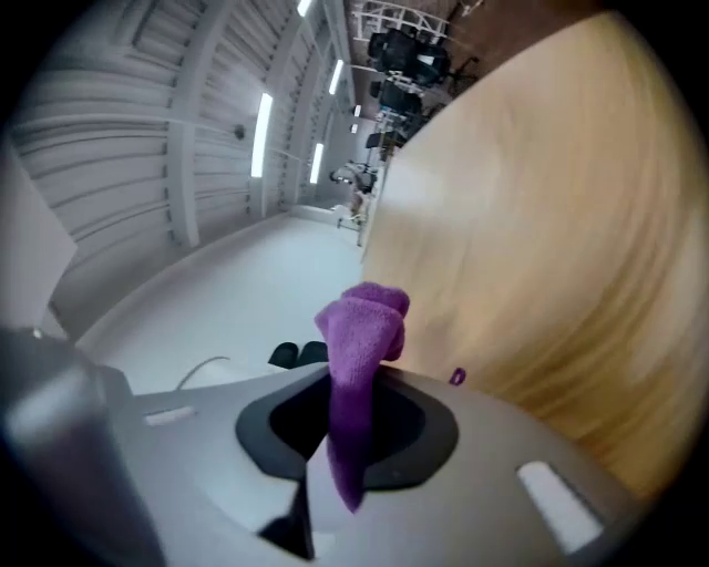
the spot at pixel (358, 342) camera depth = 88 mm
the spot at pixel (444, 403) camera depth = 55 mm
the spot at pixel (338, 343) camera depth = 91 mm
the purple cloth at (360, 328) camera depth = 91 mm
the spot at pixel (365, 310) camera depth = 94 mm
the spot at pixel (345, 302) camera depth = 97 mm
